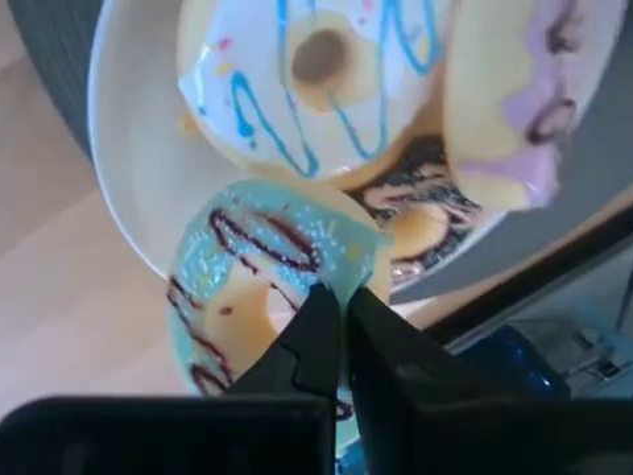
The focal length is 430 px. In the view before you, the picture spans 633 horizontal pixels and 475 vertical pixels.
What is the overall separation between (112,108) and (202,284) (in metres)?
0.05

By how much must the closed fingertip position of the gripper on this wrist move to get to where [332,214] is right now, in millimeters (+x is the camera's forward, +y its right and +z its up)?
(-4, 0, 25)

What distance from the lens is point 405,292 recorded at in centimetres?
26.8

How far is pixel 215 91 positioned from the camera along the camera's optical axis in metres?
0.11

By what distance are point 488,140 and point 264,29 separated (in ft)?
0.22

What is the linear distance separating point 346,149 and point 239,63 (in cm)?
4.4

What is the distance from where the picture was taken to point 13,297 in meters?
0.16

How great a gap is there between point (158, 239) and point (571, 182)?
23.7cm

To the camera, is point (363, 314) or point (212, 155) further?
point (212, 155)

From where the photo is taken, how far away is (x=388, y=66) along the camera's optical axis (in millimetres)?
125

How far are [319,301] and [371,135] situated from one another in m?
0.07

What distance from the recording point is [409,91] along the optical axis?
0.436ft

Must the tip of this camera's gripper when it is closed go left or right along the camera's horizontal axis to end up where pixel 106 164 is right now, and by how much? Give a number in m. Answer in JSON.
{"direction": "left", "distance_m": 0.063}

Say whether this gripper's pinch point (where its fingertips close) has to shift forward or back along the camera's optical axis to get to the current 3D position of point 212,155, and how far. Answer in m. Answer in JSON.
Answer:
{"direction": "forward", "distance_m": 0.041}

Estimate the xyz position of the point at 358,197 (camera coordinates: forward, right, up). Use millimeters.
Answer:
(171, 16, 16)

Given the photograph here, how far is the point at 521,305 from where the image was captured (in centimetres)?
31.7

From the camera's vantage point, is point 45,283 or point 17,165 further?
point 45,283

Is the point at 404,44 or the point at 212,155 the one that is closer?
the point at 404,44

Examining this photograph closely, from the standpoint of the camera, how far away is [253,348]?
0.12 m

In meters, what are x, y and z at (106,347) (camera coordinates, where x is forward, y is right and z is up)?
(0.197, -0.100, -0.052)

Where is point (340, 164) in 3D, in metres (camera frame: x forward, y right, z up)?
(0.139, 0.008, 0.023)

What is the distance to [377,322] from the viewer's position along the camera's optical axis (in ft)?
0.27

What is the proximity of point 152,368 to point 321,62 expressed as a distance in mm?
179

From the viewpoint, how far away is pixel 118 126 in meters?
0.12

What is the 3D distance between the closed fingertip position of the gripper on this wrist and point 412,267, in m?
0.10

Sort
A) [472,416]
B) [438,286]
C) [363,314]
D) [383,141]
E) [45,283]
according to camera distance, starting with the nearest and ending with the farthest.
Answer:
[472,416] < [363,314] < [383,141] < [45,283] < [438,286]

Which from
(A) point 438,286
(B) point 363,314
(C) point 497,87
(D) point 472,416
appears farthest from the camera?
(A) point 438,286
